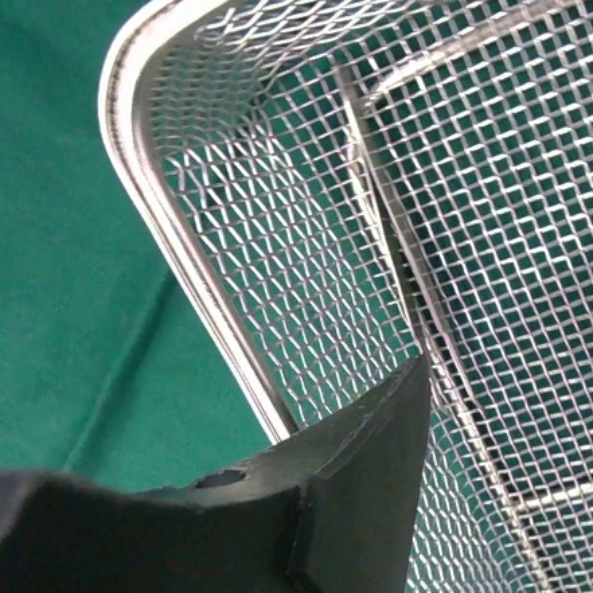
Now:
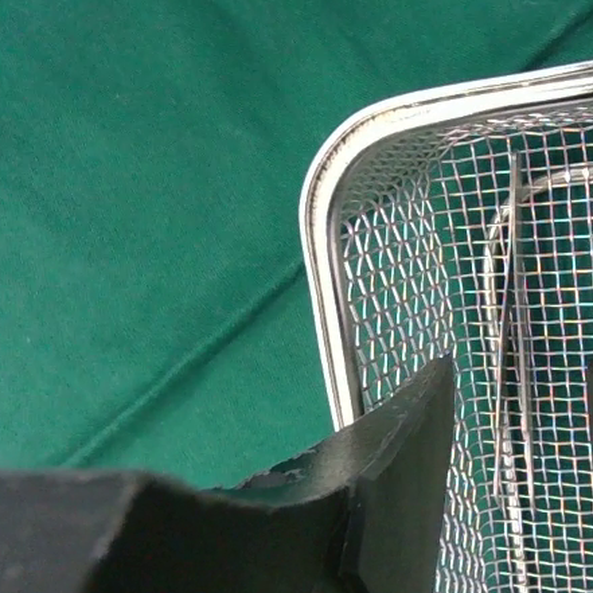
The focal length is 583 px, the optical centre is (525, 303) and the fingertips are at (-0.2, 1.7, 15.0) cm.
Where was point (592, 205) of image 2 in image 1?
[430, 94]
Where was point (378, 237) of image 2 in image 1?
[218, 172]
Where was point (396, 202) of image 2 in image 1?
[230, 139]
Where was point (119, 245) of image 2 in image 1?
[7, 293]
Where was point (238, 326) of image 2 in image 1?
[146, 329]
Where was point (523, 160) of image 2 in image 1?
[351, 73]
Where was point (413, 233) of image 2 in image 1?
[263, 168]
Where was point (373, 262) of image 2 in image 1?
[219, 197]
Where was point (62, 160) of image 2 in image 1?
out of view
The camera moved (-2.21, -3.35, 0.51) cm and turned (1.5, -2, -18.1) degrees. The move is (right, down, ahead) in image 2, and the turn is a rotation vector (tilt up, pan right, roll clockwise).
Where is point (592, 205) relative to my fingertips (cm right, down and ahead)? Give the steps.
Match in image 1: (430, 94)
Lens distortion: small
Corrected for the turn = (430, 94) rotated by (-1.5, 2, 18.1) degrees = (517, 96)
Shift in y = 96 - 205 = -109 px
Pixels from centre = 96 - 303 = -207 px
Depth = (focal length * move down - pixels from centre * move ahead) / shift = (583 * (-3.35) - (-207) * 0.51) / (-109) = (-1953.05 - (-105.57)) / (-109) = -1847.48 / (-109) = 16.9 cm
Right of the camera = (x - centre x) * depth / focal length = (592 - 525) * 16.9 / 583 = 1.9 cm
Down from the camera = (y - centre y) * depth / focal length = (205 - 303) * 16.9 / 583 = -2.8 cm
Offset = (right, down, depth) - fingertips = (1.9, -2.8, 16.9) - (-0.2, 1.7, 15.0) = (2.1, -4.5, 1.9) cm
Would the fingertips close on that exact spot? no
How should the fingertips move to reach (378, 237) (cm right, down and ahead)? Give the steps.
Match in image 1: (218, 172)
Lens distortion: small
Corrected for the turn = (218, 172) rotated by (-1.5, 2, 18.1) degrees = (297, 106)
Shift in y = 106 - 237 = -131 px
Pixels from centre = 106 - 303 = -197 px
Depth = (focal length * move down - pixels from centre * move ahead) / shift = (583 * (-3.35) - (-197) * 0.51) / (-131) = (-1953.05 - (-100.47)) / (-131) = -1852.58 / (-131) = 14.1 cm
Right of the camera = (x - centre x) * depth / focal length = (378 - 525) * 14.1 / 583 = -3.6 cm
Down from the camera = (y - centre y) * depth / focal length = (237 - 303) * 14.1 / 583 = -1.6 cm
Offset = (right, down, depth) - fingertips = (-3.6, -1.6, 14.1) - (-0.2, 1.7, 15.0) = (-3.4, -3.3, -0.9) cm
Would the fingertips close on that exact spot? no
